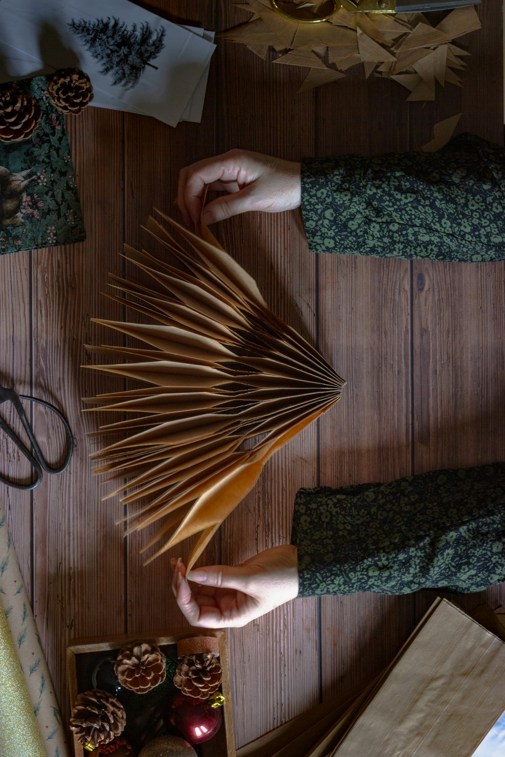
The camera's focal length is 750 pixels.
Is the width of the pine cone near [97, 717] above 4 cm? -> Yep
width check, the red bauble ornament near [194, 718] vs 10 cm: is it wider -> Nope
Guess how far the red bauble ornament near [194, 718] is from the lens. -> 82.3 cm
Find the distance between the pine cone near [97, 717] and the camera. -> 80.9 cm
